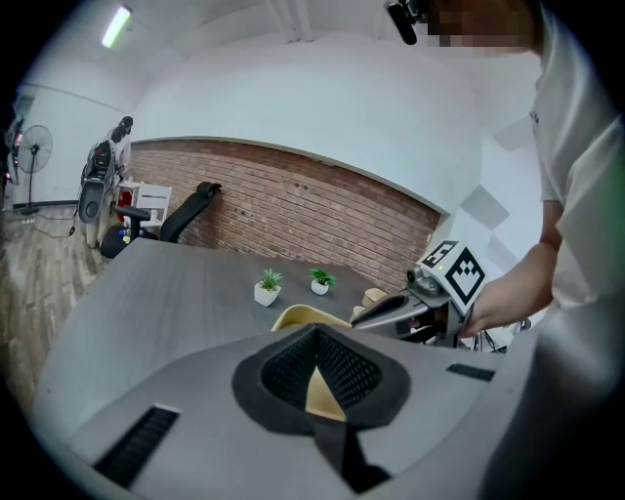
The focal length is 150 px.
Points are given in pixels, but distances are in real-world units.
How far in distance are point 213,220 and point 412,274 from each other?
1602 mm

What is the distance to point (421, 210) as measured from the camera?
0.97m

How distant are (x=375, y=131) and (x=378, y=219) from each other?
640 millimetres

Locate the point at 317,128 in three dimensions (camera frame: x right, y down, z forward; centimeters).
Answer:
(3.7, -88.4, 87.2)

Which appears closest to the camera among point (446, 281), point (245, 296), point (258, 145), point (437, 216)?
point (446, 281)

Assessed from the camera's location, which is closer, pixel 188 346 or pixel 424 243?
pixel 188 346

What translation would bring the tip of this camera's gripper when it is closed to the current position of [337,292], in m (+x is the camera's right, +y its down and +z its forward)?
(0.096, 0.118, 0.490)

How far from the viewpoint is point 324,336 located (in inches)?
3.69

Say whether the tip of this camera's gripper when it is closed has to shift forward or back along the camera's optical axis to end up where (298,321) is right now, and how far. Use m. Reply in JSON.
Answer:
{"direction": "forward", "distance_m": 0.096}

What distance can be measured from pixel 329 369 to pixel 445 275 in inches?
6.32

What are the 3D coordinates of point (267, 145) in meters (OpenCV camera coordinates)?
(-0.361, -0.848, 0.991)

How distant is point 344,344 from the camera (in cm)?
7.5

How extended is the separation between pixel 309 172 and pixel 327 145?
250 mm

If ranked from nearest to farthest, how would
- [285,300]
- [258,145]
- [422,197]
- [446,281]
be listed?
[446,281] < [285,300] < [422,197] < [258,145]

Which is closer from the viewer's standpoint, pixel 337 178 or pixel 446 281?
pixel 446 281

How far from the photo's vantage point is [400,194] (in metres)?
0.98

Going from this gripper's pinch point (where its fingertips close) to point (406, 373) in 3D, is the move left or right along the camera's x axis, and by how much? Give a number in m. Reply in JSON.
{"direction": "right", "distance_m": 0.029}

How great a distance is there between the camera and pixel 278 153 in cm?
107.9

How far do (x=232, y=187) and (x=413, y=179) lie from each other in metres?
1.47

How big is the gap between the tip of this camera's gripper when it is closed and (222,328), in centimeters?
24.7

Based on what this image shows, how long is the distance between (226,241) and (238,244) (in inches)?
6.04

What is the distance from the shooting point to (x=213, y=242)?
1318 mm

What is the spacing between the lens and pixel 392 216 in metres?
1.02

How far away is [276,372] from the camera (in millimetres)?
59

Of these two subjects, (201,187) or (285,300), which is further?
(201,187)

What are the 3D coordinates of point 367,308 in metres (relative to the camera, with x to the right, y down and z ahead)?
(0.092, 0.094, 0.228)

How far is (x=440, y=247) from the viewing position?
0.588 feet
